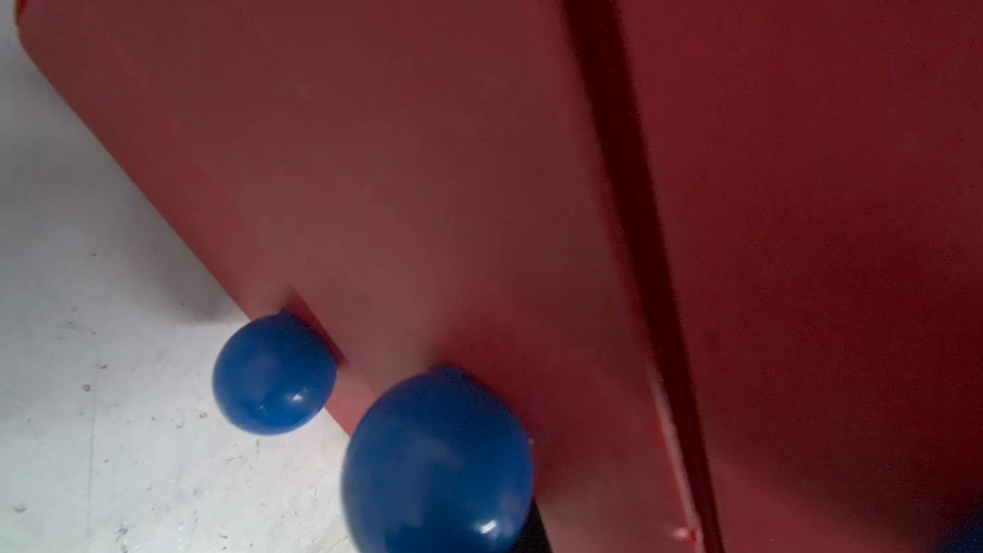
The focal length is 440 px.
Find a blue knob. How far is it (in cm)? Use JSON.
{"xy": [274, 370], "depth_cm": 11.4}
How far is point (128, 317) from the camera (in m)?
0.128
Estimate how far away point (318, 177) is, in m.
0.060
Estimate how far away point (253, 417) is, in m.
0.114
